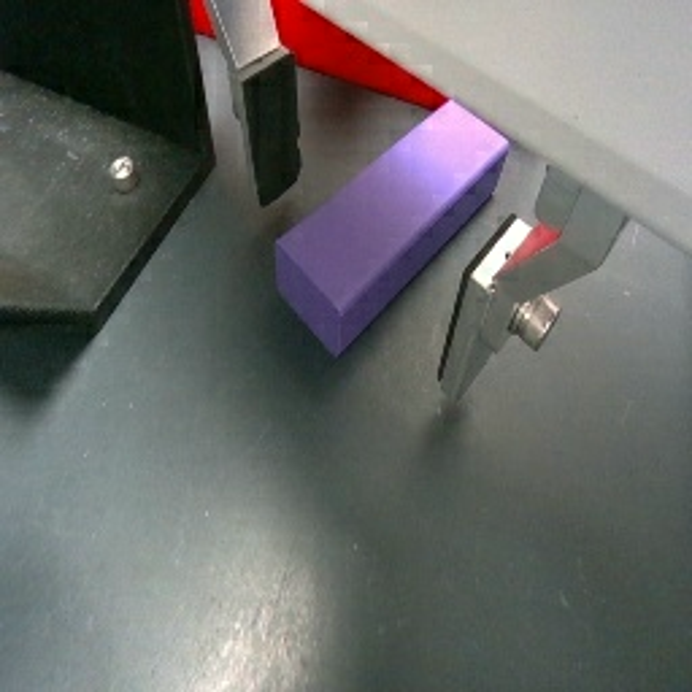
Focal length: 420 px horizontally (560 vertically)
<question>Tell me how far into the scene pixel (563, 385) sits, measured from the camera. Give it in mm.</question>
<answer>148</answer>
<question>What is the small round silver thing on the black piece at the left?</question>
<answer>It looks like the head of a metal screw.</answer>
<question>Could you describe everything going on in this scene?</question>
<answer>A purple rectangular block lies on a dark, slightly shiny surface, with a gripper finger on either side of it. A black angled piece with a screw in it stands at the left, and a large grey panel covers the upper right corner. Something bright red shows behind them at the top.</answer>
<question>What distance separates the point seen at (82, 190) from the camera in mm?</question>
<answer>169</answer>
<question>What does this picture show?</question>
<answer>It shows the two fingers of a gripper around a purple block on a dark surface, with a black angled piece nearby.</answer>
